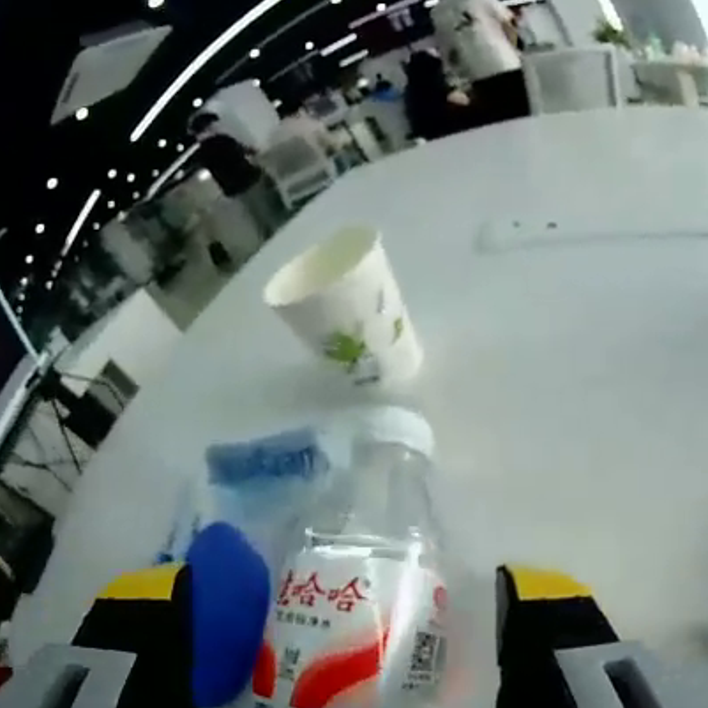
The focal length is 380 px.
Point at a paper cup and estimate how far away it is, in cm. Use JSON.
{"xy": [336, 293], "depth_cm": 16.3}
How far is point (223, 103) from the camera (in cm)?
340.3
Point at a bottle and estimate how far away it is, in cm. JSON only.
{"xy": [355, 643], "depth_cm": 7.9}
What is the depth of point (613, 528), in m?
0.103
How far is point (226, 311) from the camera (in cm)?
48.5
